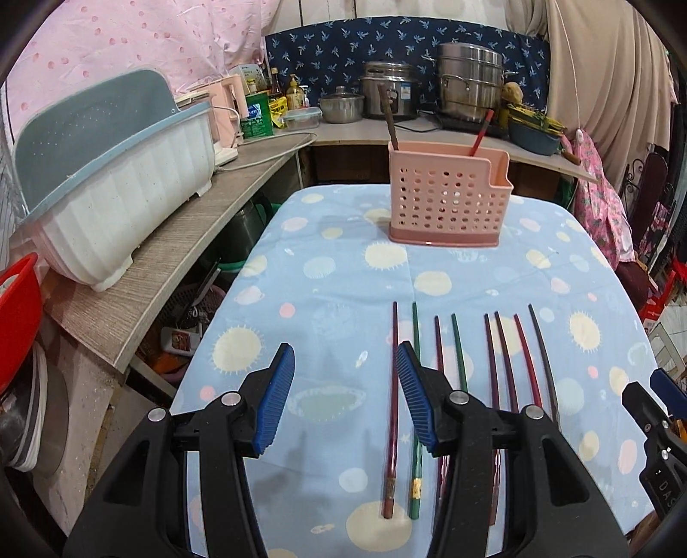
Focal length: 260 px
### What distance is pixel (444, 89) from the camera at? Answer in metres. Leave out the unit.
0.760

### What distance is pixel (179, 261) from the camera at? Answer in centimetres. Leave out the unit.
31.1

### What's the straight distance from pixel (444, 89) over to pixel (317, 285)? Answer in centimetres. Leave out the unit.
93.0

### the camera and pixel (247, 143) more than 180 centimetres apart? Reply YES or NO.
NO

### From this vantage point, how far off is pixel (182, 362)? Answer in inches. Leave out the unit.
20.1

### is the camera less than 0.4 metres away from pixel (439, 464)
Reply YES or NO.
YES

